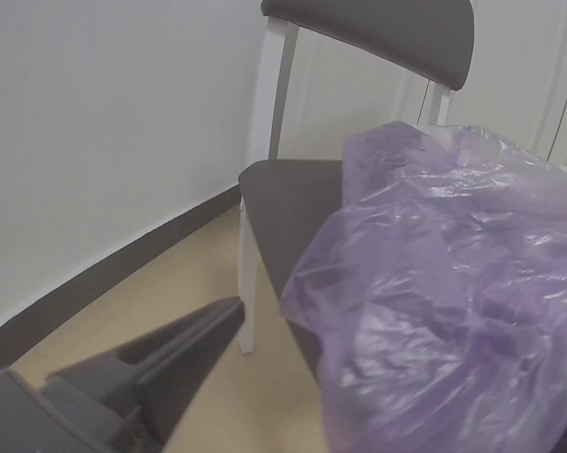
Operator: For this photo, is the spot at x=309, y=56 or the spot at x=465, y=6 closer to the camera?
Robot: The spot at x=465, y=6.
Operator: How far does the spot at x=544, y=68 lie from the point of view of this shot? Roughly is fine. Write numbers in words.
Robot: Three hundred twenty-one millimetres.
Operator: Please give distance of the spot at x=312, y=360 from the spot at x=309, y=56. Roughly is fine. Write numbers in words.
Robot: Seven hundred thirty-three millimetres.
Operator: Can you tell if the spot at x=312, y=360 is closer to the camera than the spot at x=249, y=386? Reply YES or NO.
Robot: YES.
